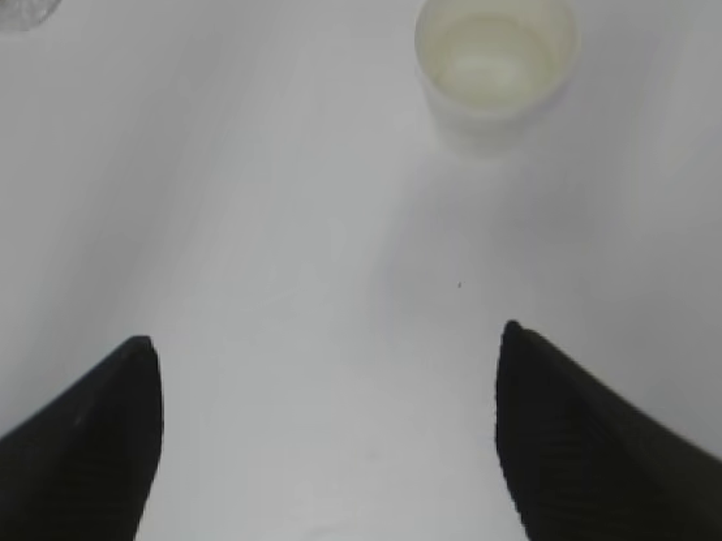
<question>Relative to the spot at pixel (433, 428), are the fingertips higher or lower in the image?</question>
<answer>higher</answer>
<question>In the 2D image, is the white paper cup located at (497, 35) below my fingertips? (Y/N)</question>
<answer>N</answer>
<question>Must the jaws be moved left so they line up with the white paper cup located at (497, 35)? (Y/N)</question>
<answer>N</answer>
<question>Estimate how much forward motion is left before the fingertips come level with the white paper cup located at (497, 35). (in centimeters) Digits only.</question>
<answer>23.8</answer>
